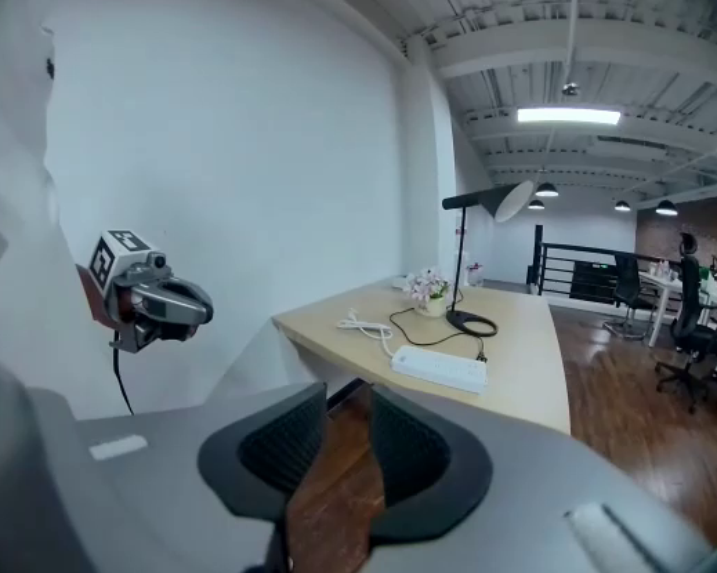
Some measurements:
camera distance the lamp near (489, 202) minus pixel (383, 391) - 17.7 inches
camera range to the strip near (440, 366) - 18.1 inches
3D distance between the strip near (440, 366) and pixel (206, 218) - 33.5 inches
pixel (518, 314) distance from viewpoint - 30.7 inches
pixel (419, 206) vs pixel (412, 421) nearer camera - Pixel (412, 421)
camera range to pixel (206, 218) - 23.8 inches
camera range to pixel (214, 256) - 25.6 inches
